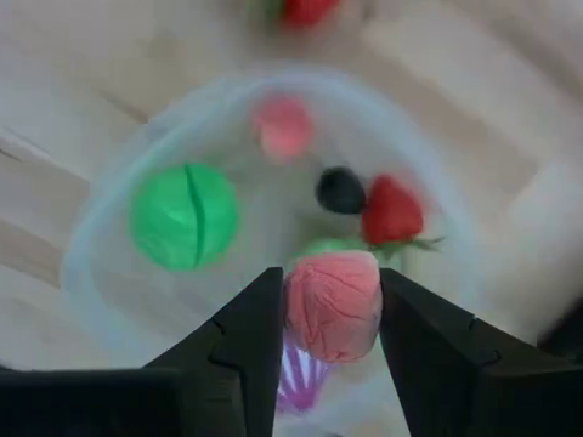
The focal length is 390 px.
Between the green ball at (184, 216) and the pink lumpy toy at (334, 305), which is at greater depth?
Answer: green ball
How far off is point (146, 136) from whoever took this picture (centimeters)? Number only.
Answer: 20.4
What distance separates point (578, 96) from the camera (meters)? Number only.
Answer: 0.197
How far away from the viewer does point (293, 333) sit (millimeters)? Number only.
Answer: 100
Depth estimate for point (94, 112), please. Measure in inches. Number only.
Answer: 7.8
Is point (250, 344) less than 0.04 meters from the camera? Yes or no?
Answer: No.
